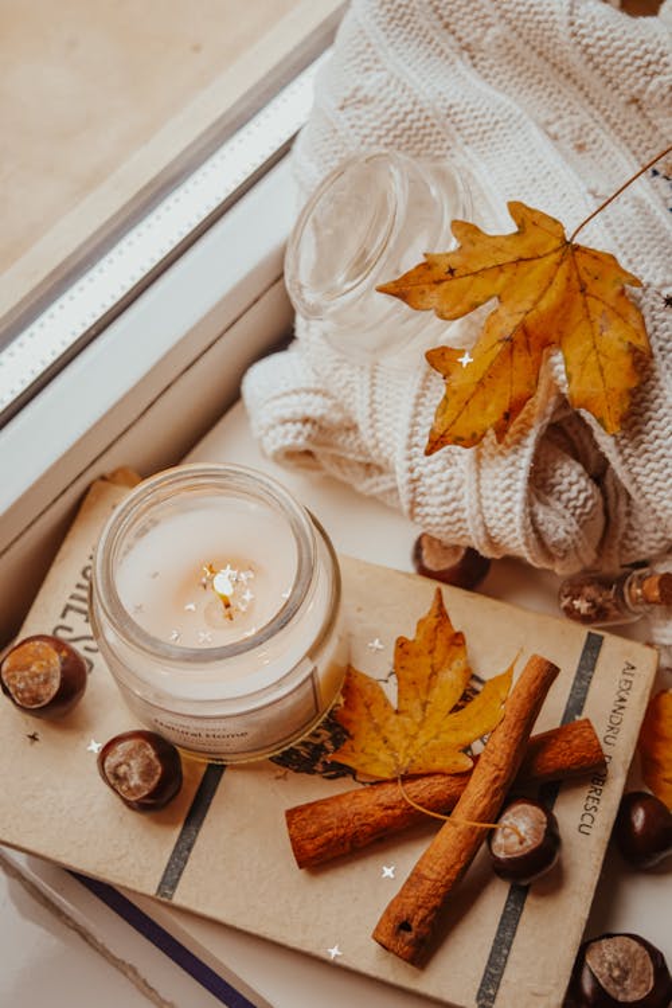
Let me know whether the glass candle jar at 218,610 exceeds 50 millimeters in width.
yes
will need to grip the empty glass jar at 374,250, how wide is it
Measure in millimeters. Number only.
69
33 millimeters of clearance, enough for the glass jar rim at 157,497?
no
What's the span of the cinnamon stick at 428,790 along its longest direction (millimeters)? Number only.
104
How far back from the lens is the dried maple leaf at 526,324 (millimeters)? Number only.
510
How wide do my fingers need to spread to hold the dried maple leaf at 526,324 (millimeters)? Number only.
87
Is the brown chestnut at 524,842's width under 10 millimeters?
no
